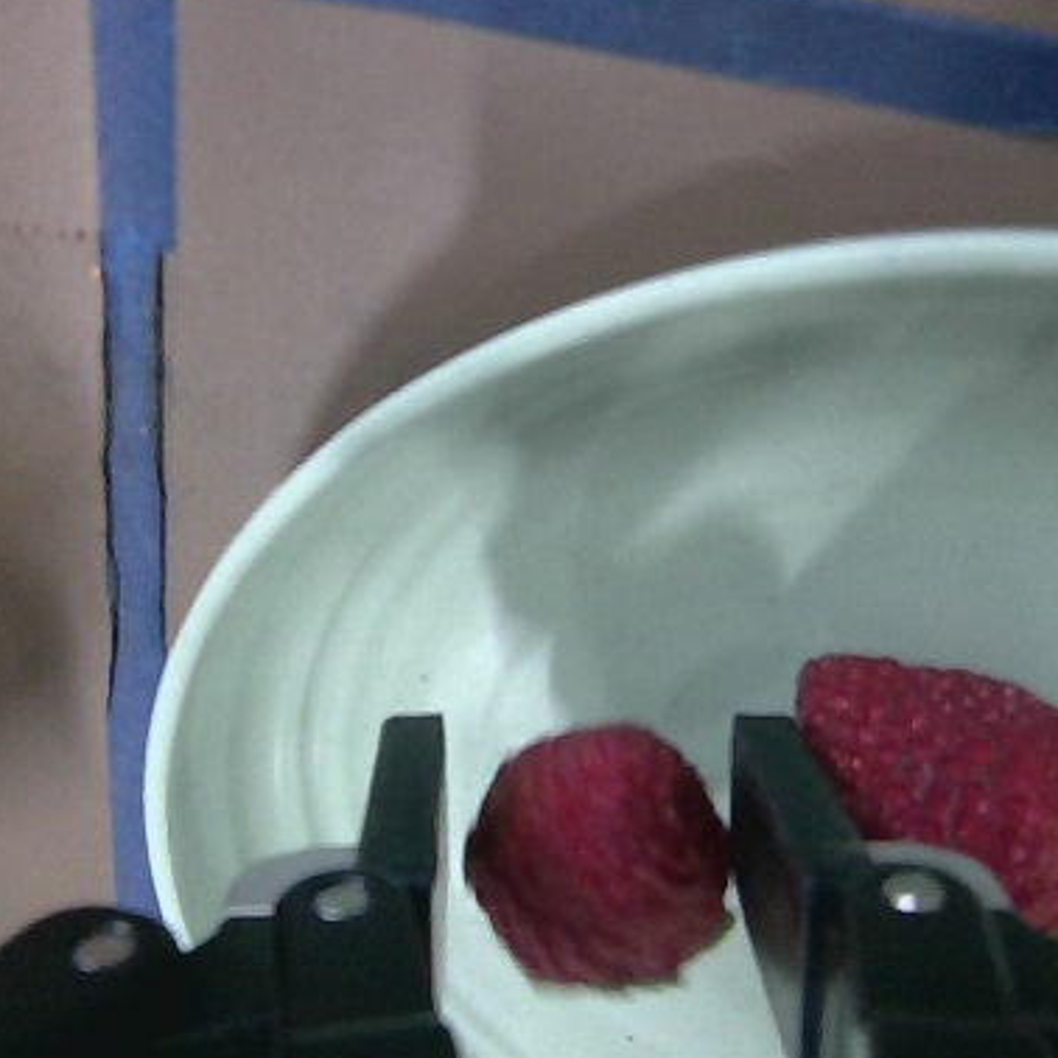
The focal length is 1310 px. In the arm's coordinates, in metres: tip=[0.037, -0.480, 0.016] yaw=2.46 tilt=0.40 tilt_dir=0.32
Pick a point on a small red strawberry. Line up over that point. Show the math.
Small red strawberry: at (597, 852)
Going straight down, the gripper lands at: (592, 786)
Gap right in the picture ≈ 0.004 m
Gap up in the picture ≈ 0.010 m (measured parallel to the ground, though from here the point appears below the landing spot)
Picture right, in the arm's axes = (cos(yaw), sin(yaw)) = (cos(2.46), sin(2.46)) = (-0.777, 0.630)
Picture up, in the arm's axes = (-sin(yaw), cos(yaw)) = (-0.630, -0.777)
Move = gap right × picture right + gap up × picture up = 0.004 × (-0.777, 0.630) + 0.010 × (-0.630, -0.777) = (-0.009, -0.005) m
Goal = tip + move = (0.037, -0.480) + (-0.009, -0.005) = (0.028, -0.485) m
Length of the move = √((-0.009)² + (-0.005)²) = 0.010 m
Lined up to begin with (within 0.02 m)? 0.010 < 0.02, so yes
